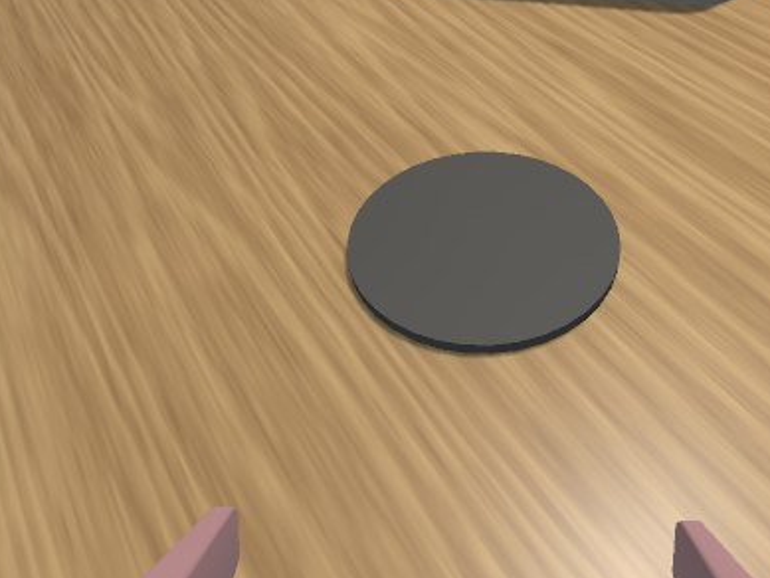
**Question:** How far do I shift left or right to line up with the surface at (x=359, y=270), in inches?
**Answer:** 1.2 inches to the left

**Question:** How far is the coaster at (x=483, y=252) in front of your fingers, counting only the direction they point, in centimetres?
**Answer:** 12.9 centimetres

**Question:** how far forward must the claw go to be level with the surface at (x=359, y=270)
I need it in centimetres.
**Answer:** 12.5 centimetres

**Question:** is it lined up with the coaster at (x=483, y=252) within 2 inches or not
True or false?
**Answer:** true

